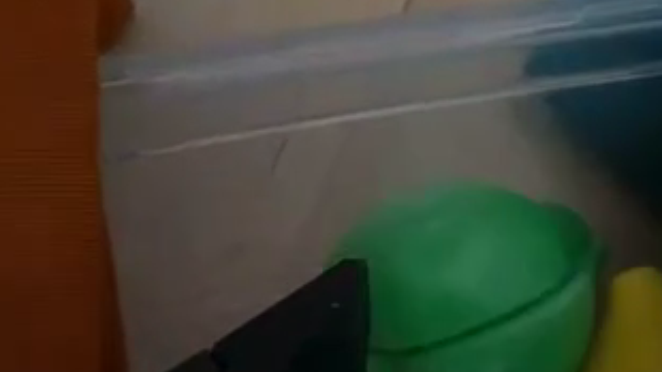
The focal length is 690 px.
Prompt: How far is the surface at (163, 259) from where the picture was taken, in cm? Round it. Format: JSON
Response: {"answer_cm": 17}

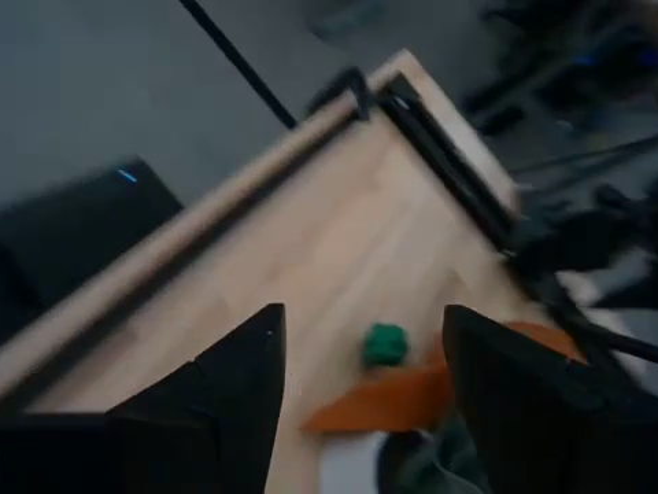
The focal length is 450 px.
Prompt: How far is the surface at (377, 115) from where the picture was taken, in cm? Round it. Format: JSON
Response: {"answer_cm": 65}

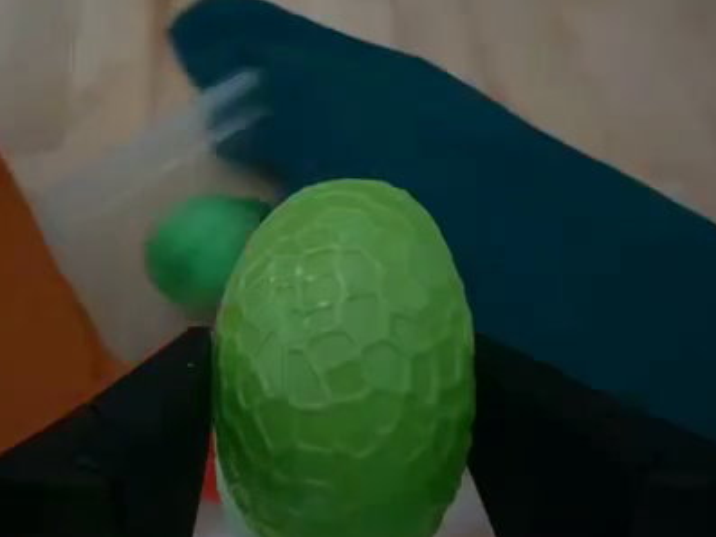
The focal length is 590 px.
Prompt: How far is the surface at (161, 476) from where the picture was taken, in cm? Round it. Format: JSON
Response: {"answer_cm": 7}

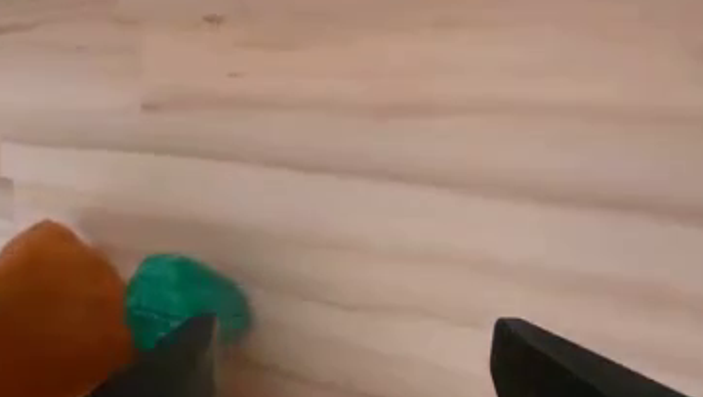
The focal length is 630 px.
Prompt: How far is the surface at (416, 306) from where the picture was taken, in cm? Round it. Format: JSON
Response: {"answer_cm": 26}

